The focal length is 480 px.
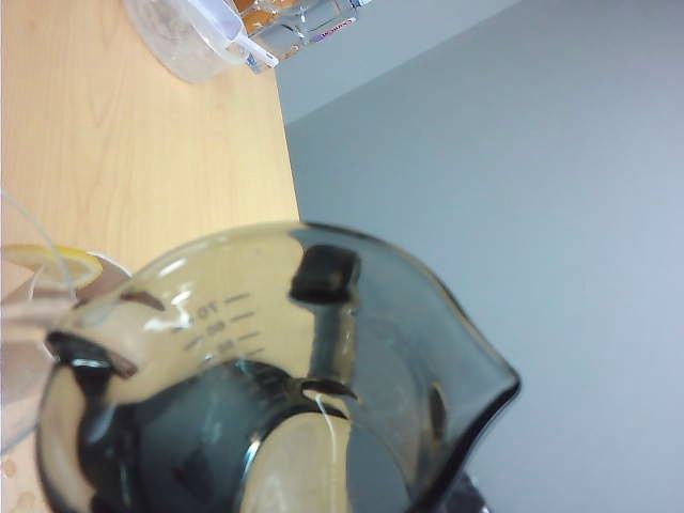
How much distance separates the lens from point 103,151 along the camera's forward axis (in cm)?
44.0

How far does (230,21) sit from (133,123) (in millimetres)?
238

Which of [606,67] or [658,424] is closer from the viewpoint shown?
[658,424]

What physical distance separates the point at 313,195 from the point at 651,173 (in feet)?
4.137

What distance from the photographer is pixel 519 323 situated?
148.8 cm

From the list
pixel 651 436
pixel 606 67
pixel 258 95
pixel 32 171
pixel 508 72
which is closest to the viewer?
pixel 32 171

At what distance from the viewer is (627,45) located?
171.2 cm

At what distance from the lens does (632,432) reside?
1.256m

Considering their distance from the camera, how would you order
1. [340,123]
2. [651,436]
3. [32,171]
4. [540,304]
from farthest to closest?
[340,123] → [540,304] → [651,436] → [32,171]

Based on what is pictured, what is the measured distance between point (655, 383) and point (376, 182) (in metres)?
1.183

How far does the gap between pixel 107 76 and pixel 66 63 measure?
0.048 metres

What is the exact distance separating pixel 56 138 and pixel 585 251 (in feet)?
4.796

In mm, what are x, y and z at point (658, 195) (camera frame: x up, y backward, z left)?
(180, -1467, -934)

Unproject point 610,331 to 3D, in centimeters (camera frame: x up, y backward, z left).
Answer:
(-21.6, -137.2, -73.7)

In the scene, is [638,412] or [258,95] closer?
[258,95]

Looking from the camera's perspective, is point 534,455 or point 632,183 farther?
point 632,183

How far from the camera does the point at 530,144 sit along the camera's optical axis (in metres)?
1.738

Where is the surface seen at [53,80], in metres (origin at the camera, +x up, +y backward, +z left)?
(0.149, -0.417, 0.252)

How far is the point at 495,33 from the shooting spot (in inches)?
79.93

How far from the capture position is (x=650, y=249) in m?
1.415

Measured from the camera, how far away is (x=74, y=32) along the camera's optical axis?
464mm

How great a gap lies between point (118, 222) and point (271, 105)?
526mm

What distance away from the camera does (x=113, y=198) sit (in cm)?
43.0
